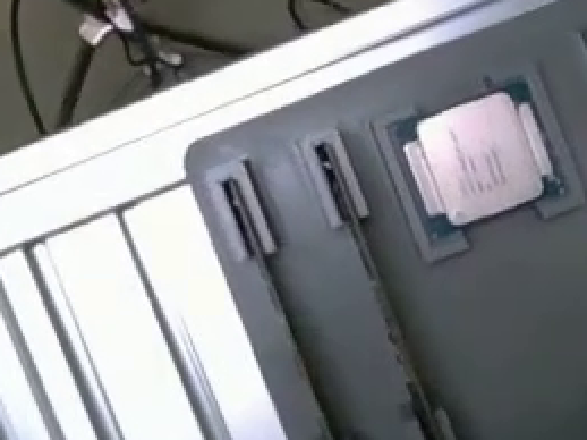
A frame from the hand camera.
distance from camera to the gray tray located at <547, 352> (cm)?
About 34.5 cm.
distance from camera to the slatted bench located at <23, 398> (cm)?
About 36.0 cm.
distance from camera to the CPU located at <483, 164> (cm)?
About 32.8 cm.
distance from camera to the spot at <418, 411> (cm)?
About 33.4 cm.
